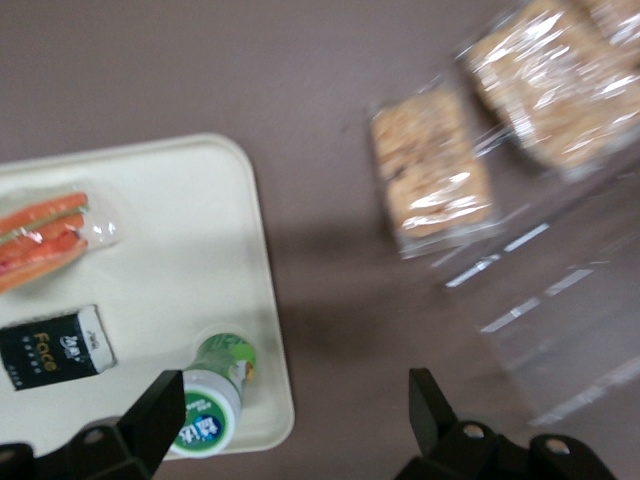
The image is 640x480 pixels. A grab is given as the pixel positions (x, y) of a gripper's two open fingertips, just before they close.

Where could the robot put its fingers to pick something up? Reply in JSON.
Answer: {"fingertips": [[365, 184], [484, 155]]}

